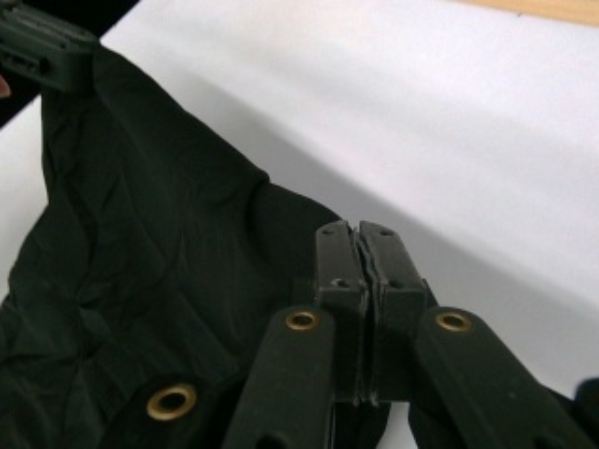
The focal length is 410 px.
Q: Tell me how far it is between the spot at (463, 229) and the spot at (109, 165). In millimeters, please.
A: 190 mm
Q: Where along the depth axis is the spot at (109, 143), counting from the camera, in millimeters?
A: 226 mm
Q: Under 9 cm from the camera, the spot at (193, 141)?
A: No
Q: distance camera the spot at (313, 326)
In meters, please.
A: 0.068 m
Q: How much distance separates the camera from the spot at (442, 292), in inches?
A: 7.0 in
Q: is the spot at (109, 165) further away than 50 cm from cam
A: No
